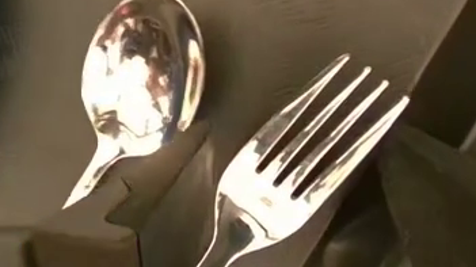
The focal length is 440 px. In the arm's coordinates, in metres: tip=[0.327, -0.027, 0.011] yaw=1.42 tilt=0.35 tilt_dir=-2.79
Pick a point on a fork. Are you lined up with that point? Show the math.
Fork: pixel (266, 208)
Spot straight below the gripper: (293, 144)
Gap right in the picture: about -0.006 m
Gap up in the picture: about -0.013 m
Picture right, in the arm's axes = (cos(yaw), sin(yaw)) = (cos(1.42), sin(1.42)) = (0.150, 0.989)
Picture up, in the arm's axes = (-sin(yaw), cos(yaw)) = (-0.989, 0.150)
Move = gap right * picture right + gap up * picture up = -0.006 * (0.150, 0.989) + (-0.013) * (-0.989, 0.150) = (0.012, -0.008) m
New position = tip + move = (0.327, -0.027) + (0.012, -0.008) = (0.339, -0.035) m
Length of the move = sqrt(0.012^2 + (-0.008)^2) = 0.014 m
Lined up (within 0.02 m)? 0.014 < 0.02, so yes
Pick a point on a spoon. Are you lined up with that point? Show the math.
Spoon: pixel (143, 80)
Spot straight below the gripper: (293, 144)
Gap right in the picture: about -0.036 m
Gap up in the picture: about 0.016 m
Picture right, in the arm's axes = (cos(yaw), sin(yaw)) = (cos(1.42), sin(1.42)) = (0.150, 0.989)
Picture up, in the arm's axes = (-sin(yaw), cos(yaw)) = (-0.989, 0.150)
Move = gap right * picture right + gap up * picture up = -0.036 * (0.150, 0.989) + 0.016 * (-0.989, 0.150) = (-0.021, -0.033) m
New position = tip + move = (0.327, -0.027) + (-0.021, -0.033) = (0.306, -0.060) m
Length of the move = sqrt((-0.021)^2 + (-0.033)^2) = 0.039 m
Lined up (within 0.02 m)? 0.039 >= 0.02, so no
